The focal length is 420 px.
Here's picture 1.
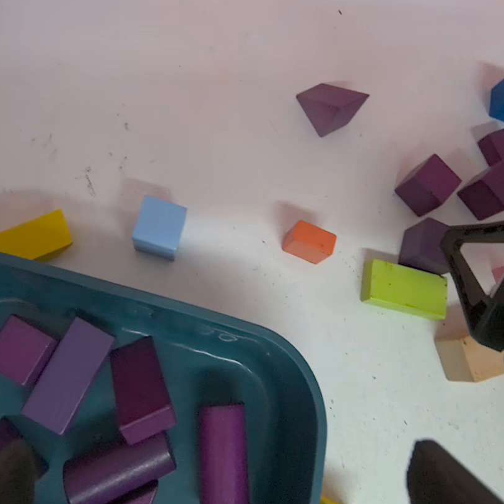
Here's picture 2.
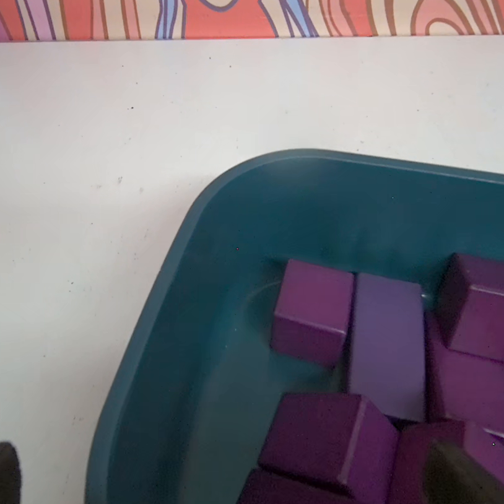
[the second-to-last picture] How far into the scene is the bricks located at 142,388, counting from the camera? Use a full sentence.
Measured from the camera, the bricks located at 142,388 is 243 millimeters away.
